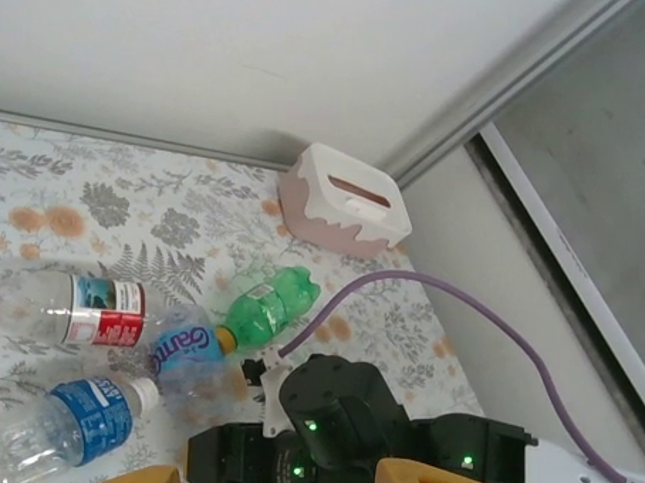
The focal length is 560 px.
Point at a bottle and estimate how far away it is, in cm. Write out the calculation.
Pixel: (264, 310)
Edges: (251, 289), (279, 331)
Apparent span = √((279 - 251)² + (331 - 289)²) = 50 px
Actual span ≈ 5.8 cm
Depth = focal length × actual span / apparent span = 560 × 5.8 / 50 = 65.0 cm
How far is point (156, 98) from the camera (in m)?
0.73
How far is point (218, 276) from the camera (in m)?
0.69
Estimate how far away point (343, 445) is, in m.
0.39
